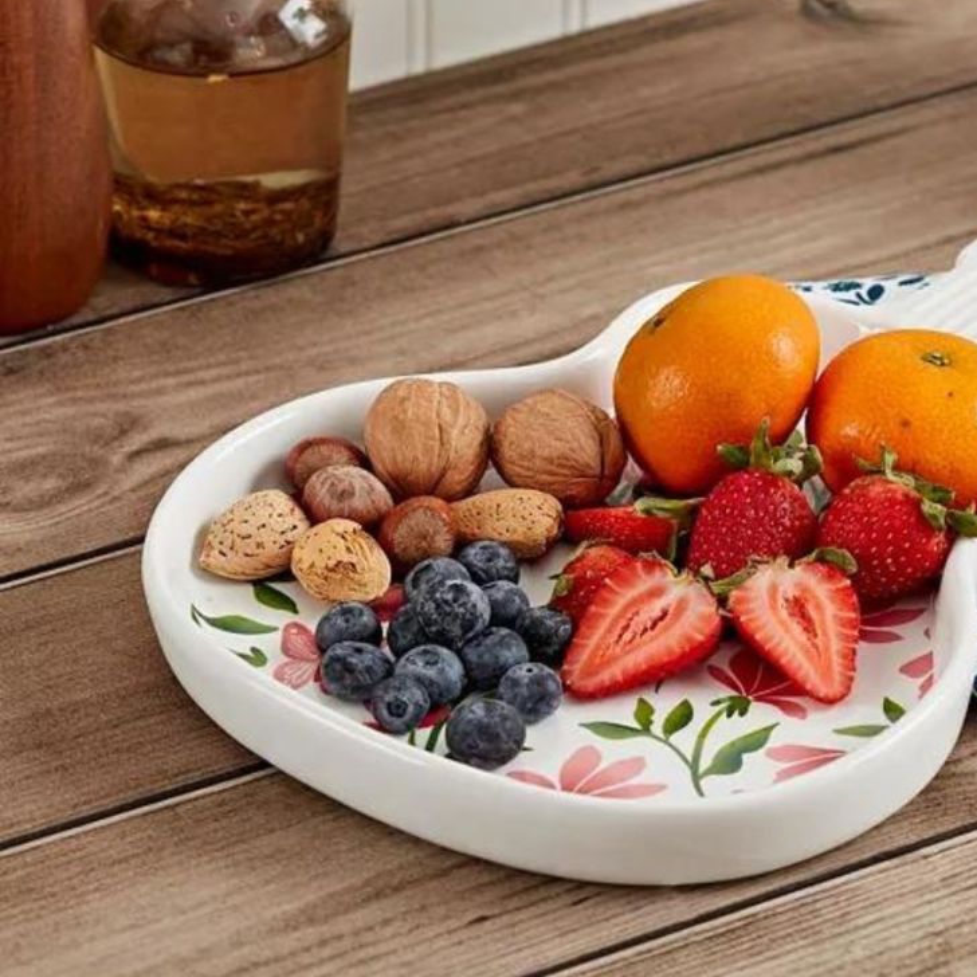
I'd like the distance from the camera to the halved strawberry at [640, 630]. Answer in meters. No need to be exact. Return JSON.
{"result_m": 1.04}
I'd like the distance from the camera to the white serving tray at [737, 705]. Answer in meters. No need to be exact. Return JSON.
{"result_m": 1.03}
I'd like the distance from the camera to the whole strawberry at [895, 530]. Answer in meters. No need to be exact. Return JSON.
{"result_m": 1.05}
